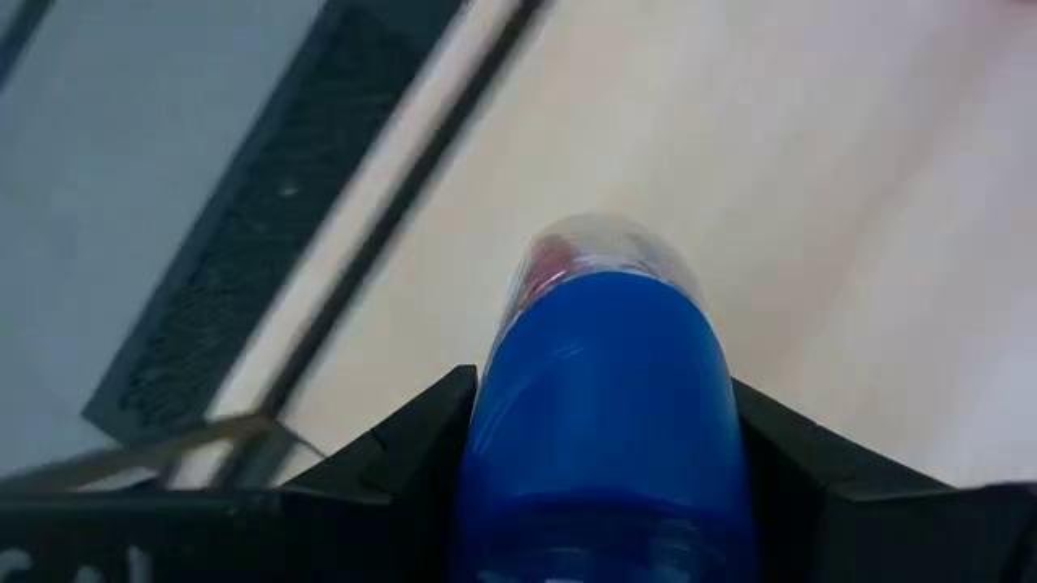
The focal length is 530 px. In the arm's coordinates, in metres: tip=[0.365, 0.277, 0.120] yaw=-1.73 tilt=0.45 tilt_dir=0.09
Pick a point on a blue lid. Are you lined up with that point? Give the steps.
Blue lid: at (600, 423)
Where the gripper would land: (572, 388)
Gap right in the picture ≈ 0.005 m
Gap up in the picture ≈ 0.000 m
Picture right, in the arm's axes = (cos(yaw), sin(yaw)) = (cos(-1.73), sin(-1.73)) = (-0.159, -0.987)
Picture up, in the arm's axes = (-sin(yaw), cos(yaw)) = (0.987, -0.159)
Move = gap right × picture right + gap up × picture up = 0.005 × (-0.159, -0.987) + 0.000 × (0.987, -0.159) = (-0.001, -0.005) m
Target = tip + move = (0.365, 0.277) + (-0.001, -0.005) = (0.364, 0.272) m
Distance to move = √((-0.001)² + (-0.005)²) = 0.005 m
Lined up (within 0.02 m)? 0.005 < 0.02, so yes
